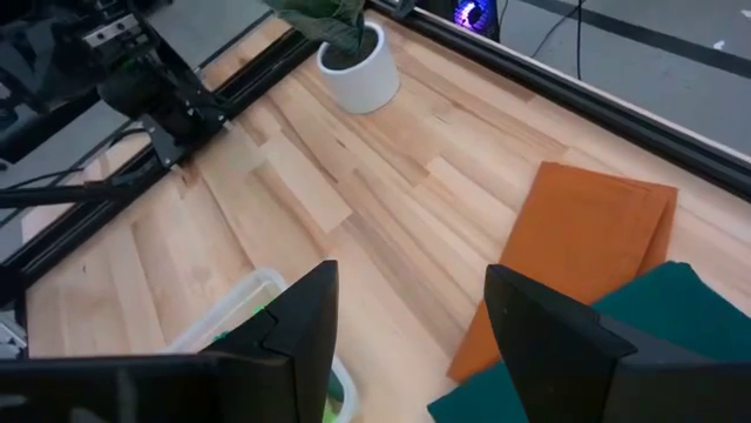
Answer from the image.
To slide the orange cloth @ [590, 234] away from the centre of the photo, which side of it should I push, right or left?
left

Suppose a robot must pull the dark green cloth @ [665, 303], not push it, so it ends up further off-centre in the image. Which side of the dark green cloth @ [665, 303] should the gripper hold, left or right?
right

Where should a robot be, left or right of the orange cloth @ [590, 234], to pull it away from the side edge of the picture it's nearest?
left

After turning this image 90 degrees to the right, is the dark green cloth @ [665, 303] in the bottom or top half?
bottom

